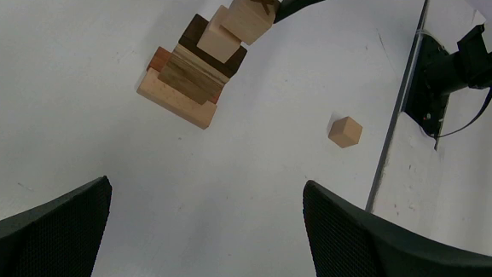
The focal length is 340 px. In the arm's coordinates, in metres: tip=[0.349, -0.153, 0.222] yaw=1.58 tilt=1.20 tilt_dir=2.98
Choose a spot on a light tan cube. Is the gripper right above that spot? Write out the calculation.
Light tan cube: pixel (344, 133)
Going straight down, the gripper lands at: (130, 216)
Offset right in the picture ≈ 0.274 m
Offset up in the picture ≈ 0.120 m
Picture right, in the arm's axes = (cos(yaw), sin(yaw)) = (cos(1.58), sin(1.58)) = (-0.009, 1.000)
Picture up, in the arm's axes = (-sin(yaw), cos(yaw)) = (-1.000, -0.009)
Move = offset right · picture right + offset up · picture up = 0.274 · (-0.009, 1.000) + 0.120 · (-1.000, -0.009) = (-0.122, 0.273) m
New position = tip + move = (0.349, -0.153) + (-0.122, 0.273) = (0.227, 0.120) m
Distance to move = √((-0.122)² + 0.273²) = 0.299 m
Lined up (within 0.02 m)? 0.299 ≥ 0.02, so no
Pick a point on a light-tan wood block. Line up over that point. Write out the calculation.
Light-tan wood block: pixel (250, 16)
Going straight down, the gripper lands at: (130, 216)
Offset right in the picture ≈ 0.050 m
Offset up in the picture ≈ 0.138 m
Picture right, in the arm's axes = (cos(yaw), sin(yaw)) = (cos(1.58), sin(1.58)) = (-0.009, 1.000)
Picture up, in the arm's axes = (-sin(yaw), cos(yaw)) = (-1.000, -0.009)
Move = offset right · picture right + offset up · picture up = 0.050 · (-0.009, 1.000) + 0.138 · (-1.000, -0.009) = (-0.138, 0.049) m
New position = tip + move = (0.349, -0.153) + (-0.138, 0.049) = (0.211, -0.104) m
Distance to move = √((-0.138)² + 0.049²) = 0.146 m
Already lined up (within 0.02 m)? 0.146 ≥ 0.02, so no
